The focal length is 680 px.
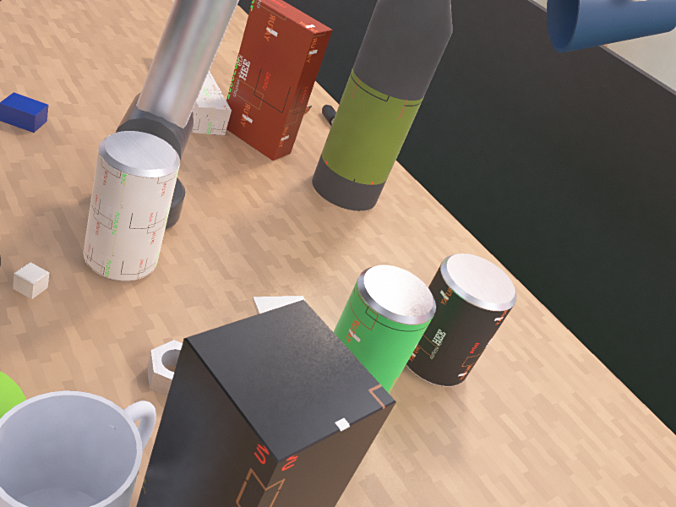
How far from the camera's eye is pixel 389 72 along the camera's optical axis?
2.405 feet

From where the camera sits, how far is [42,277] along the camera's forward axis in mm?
564

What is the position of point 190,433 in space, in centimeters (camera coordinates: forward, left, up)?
(31.4, 6.8, -8.3)

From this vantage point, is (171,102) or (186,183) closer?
(171,102)

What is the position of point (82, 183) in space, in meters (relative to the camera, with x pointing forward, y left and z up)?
(0.706, 0.264, 0.072)

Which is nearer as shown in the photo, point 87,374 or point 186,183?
point 87,374

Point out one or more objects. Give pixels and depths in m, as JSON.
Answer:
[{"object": "block", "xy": [30, 280], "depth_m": 0.555}, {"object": "box", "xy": [275, 76], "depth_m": 0.818}, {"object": "can", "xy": [129, 204], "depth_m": 0.561}]

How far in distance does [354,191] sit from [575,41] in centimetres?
33.0

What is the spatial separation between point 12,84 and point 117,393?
1.540ft

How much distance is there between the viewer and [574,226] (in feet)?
3.621

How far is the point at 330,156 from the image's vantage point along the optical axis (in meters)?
0.814

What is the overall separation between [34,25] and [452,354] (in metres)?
0.733

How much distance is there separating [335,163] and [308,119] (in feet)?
0.678

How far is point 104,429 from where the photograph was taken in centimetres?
40.8

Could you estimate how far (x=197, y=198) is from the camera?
0.751 meters

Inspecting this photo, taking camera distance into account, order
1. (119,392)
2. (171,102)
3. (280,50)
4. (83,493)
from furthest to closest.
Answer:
(280,50), (171,102), (119,392), (83,493)

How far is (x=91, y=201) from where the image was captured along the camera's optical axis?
1.908ft

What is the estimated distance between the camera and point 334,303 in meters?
0.690
